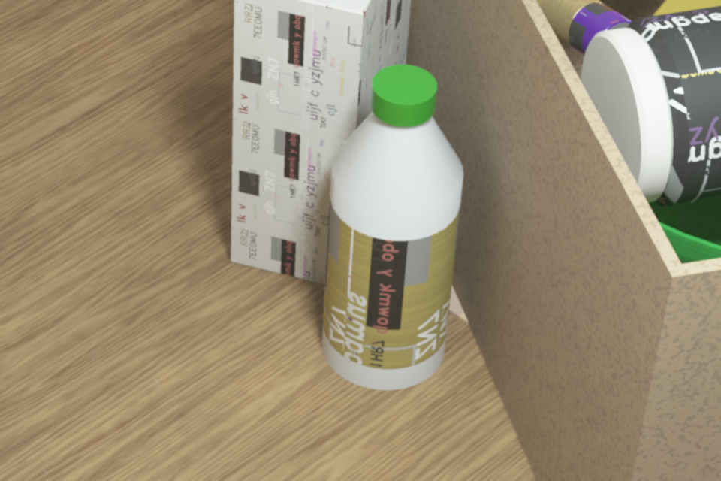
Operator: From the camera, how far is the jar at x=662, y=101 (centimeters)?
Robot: 95.5 cm
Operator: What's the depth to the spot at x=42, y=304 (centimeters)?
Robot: 113.5 cm
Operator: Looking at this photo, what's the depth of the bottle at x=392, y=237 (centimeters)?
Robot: 103.3 cm
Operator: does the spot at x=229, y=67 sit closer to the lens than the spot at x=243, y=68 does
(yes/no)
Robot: No
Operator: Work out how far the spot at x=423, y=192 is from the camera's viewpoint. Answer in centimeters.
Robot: 102.3 cm
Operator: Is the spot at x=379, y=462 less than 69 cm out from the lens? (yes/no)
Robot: No
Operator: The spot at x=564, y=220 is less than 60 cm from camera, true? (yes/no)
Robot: No
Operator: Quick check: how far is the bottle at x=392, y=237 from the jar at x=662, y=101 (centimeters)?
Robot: 15.2 cm
